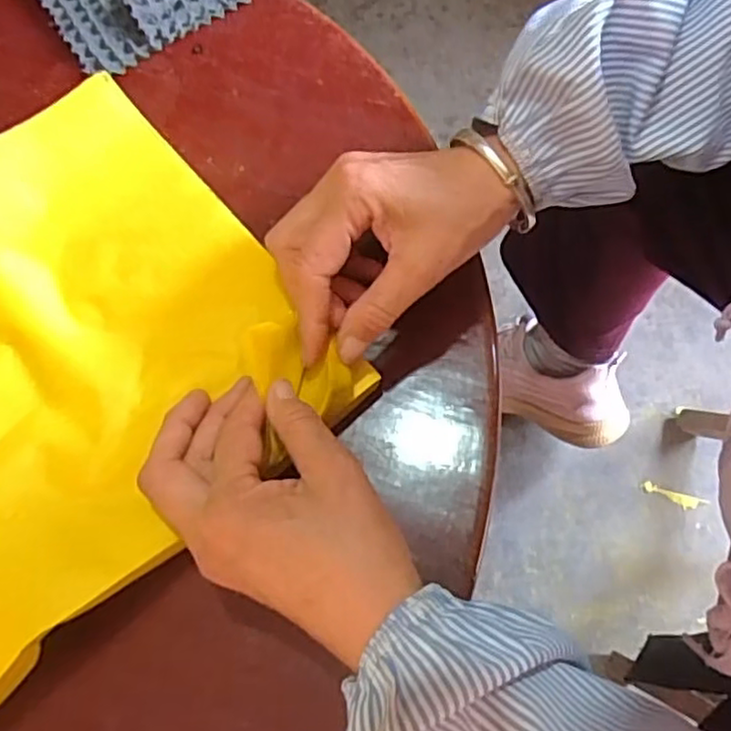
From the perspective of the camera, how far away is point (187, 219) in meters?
0.391

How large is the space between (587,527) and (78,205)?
2.188ft

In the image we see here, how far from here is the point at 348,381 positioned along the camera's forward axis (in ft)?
1.145

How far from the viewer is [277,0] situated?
484 millimetres

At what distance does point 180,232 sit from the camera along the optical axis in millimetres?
389

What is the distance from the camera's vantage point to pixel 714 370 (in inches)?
34.10

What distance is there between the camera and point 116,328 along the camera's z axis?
37.8cm

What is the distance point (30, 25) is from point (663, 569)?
82.0 centimetres

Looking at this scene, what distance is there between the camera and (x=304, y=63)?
46.4cm

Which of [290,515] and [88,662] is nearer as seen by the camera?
[290,515]

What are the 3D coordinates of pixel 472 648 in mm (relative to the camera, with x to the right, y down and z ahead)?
(39, 103, 253)

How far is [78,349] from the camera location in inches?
14.76

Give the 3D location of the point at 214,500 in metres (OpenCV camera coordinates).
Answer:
(-0.063, 0.056, 0.294)

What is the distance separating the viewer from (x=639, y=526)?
810 millimetres

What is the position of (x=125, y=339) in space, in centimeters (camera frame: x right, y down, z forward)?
(-12.9, -1.5, 37.5)

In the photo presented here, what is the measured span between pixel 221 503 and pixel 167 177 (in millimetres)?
210

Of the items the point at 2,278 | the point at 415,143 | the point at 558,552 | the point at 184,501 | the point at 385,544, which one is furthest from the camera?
the point at 558,552

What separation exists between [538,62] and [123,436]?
0.894ft

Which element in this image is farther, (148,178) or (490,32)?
(490,32)

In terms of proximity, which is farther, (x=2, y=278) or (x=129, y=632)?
(x=2, y=278)

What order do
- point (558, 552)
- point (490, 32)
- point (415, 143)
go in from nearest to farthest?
point (415, 143) < point (558, 552) < point (490, 32)

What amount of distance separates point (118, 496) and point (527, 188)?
25.0 cm

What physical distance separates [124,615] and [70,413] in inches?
4.07
